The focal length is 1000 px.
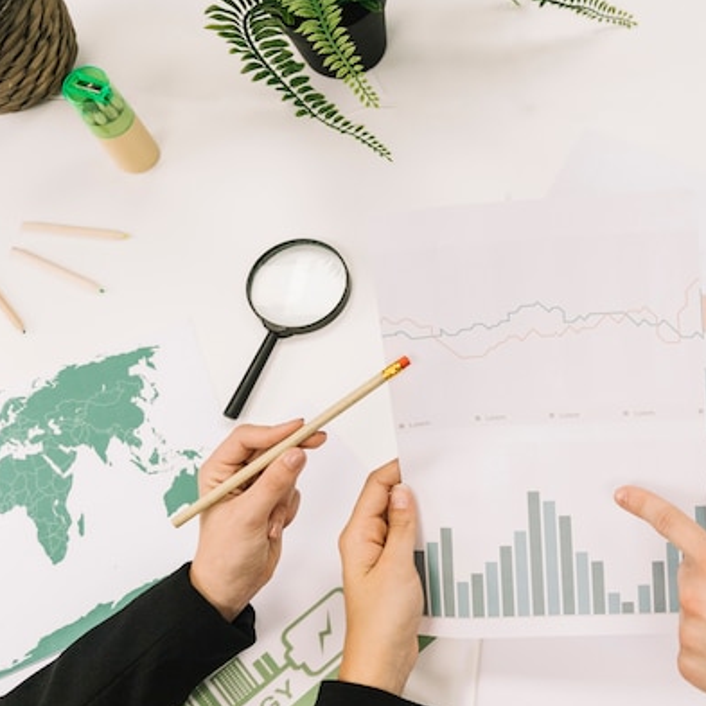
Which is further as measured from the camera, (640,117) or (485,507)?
(640,117)

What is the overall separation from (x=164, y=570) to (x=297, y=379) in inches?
9.8

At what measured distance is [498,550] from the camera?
96cm

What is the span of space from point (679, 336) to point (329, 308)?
37 centimetres

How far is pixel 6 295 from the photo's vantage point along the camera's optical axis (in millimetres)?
1191

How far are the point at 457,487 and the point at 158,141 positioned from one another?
1.88ft

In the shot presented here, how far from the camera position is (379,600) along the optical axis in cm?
93

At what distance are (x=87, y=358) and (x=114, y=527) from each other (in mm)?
201

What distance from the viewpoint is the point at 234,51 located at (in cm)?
105

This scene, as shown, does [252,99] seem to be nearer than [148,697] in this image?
No

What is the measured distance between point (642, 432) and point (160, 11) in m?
0.80

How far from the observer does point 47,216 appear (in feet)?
3.98

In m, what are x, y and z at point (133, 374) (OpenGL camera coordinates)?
(-0.25, -0.03, -1.13)

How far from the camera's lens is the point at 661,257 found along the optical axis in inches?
37.5

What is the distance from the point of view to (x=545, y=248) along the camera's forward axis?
3.20ft

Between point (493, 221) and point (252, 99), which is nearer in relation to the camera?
point (493, 221)

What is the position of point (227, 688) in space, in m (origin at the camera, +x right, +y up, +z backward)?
(-0.13, -0.34, -1.01)

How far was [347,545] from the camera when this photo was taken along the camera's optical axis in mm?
962

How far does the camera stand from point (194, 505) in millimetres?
955

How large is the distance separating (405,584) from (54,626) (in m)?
0.39

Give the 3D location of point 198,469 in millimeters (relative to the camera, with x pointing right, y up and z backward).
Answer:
(-167, -127, -1079)
